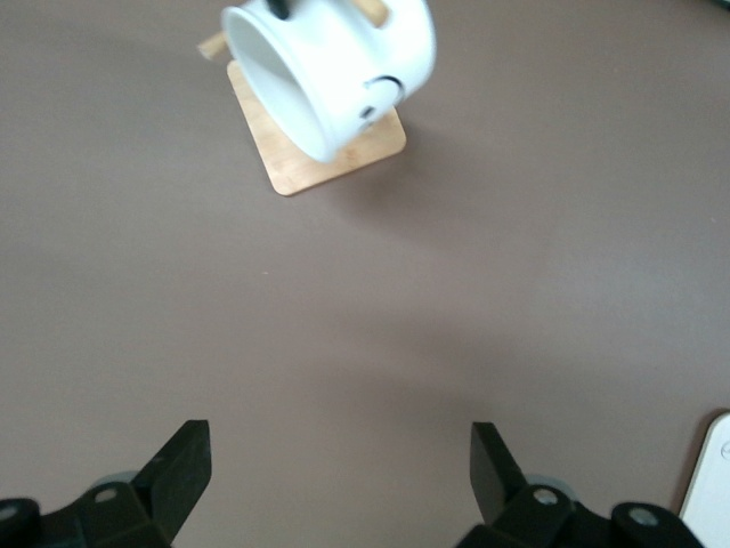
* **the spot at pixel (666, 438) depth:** 54.0cm.
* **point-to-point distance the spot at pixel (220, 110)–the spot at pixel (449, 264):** 31.9cm.
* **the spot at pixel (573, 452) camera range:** 53.8cm.
